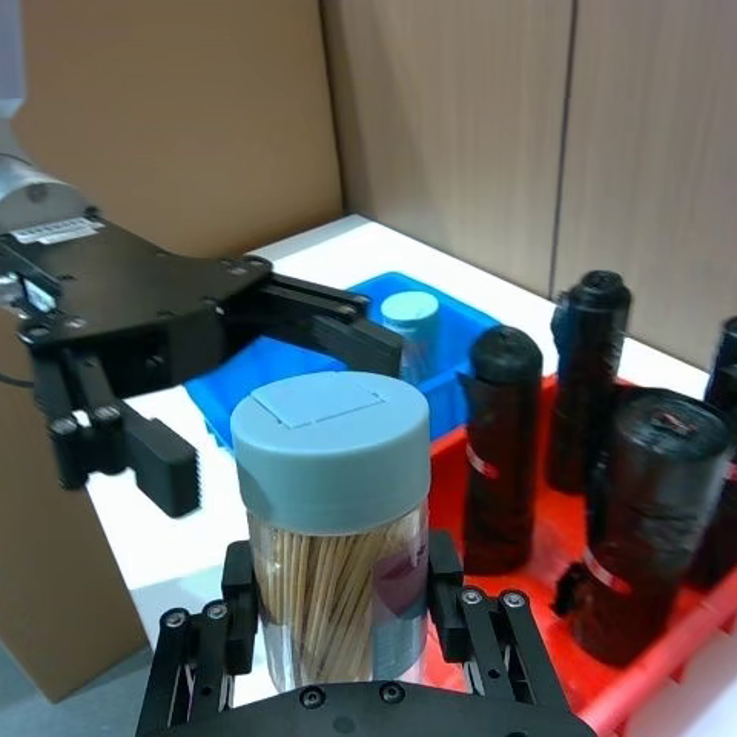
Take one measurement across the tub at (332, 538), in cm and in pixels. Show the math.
Real span ~ 4.2 cm
Edge pixels: (249, 539), (427, 517)
Apparent span = sqrt((427 - 249)**2 + (539 - 517)**2) = 179 px
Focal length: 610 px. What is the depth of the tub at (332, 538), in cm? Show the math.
Distance from the camera = focal length * real span / apparent span = 610 * 4.2 / 179 = 14.3 cm
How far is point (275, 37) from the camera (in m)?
0.768
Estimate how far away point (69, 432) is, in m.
0.140
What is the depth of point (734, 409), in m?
0.299
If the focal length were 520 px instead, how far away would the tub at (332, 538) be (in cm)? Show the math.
Distance from the camera = focal length * real span / apparent span = 520 * 4.2 / 179 = 12.2 cm
